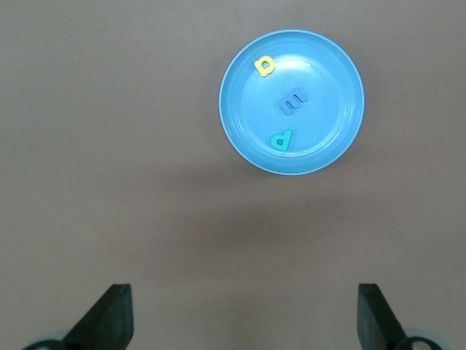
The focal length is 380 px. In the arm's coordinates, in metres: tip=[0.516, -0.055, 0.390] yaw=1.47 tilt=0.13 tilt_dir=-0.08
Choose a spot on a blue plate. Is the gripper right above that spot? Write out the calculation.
Blue plate: pixel (292, 91)
Spot straight below the gripper: (262, 133)
Gap right in the image: about 0.044 m
Gap up in the image: about 0.057 m
Image right, in the arm's axes = (cos(yaw), sin(yaw)) = (cos(1.47), sin(1.47)) = (0.101, 0.995)
Image up, in the arm's axes = (-sin(yaw), cos(yaw)) = (-0.995, 0.101)
Move = gap right * image right + gap up * image up = 0.044 * (0.101, 0.995) + 0.057 * (-0.995, 0.101) = (-0.052, 0.050) m
New position = tip + move = (0.516, -0.055) + (-0.052, 0.050) = (0.464, -0.005) m
Distance to move = sqrt((-0.052)^2 + 0.050^2) = 0.072 m
Lined up (within 0.02 m)? 0.072 >= 0.02, so no
